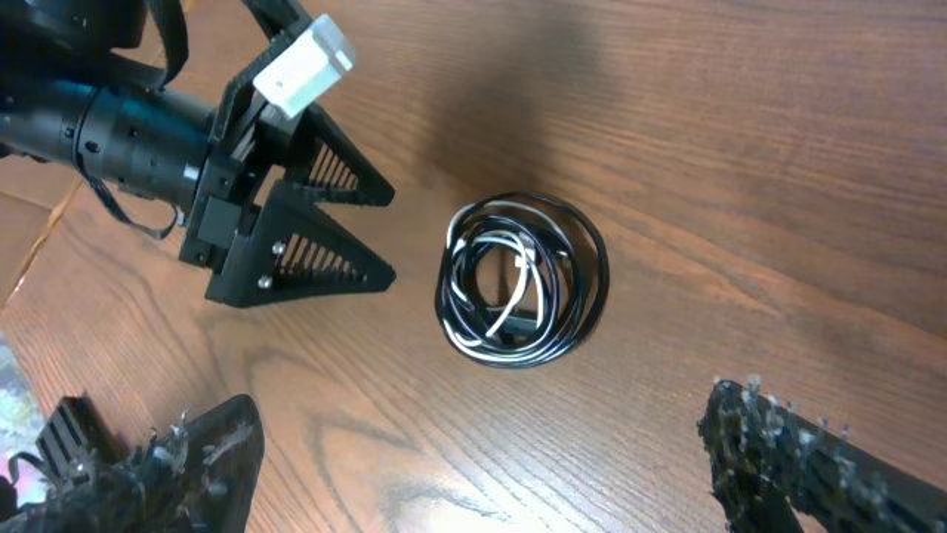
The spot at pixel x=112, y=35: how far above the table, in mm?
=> It's 242mm up.
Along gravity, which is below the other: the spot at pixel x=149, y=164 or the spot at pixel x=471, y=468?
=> The spot at pixel x=471, y=468 is lower.
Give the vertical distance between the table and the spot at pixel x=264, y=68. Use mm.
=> It's 205mm up.
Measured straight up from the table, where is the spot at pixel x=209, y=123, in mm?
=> It's 197mm up.
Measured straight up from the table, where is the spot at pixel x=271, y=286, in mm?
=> Its height is 158mm.
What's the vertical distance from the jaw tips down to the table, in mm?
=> I'd estimate 220mm.
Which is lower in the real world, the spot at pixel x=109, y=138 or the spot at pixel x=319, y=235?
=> It's the spot at pixel x=319, y=235.
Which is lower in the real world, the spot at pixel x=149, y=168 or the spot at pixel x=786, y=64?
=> The spot at pixel x=786, y=64 is lower.
